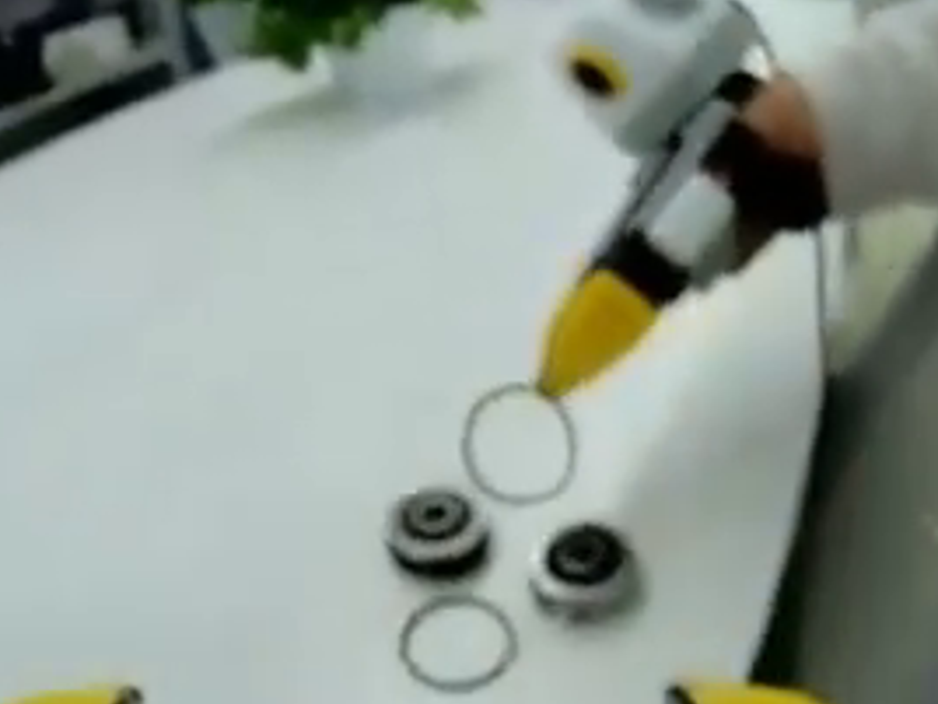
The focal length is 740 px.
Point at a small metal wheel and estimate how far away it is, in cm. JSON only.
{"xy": [435, 534], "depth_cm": 29.5}
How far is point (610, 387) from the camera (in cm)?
38.8
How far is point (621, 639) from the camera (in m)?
0.258
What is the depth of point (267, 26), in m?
0.894
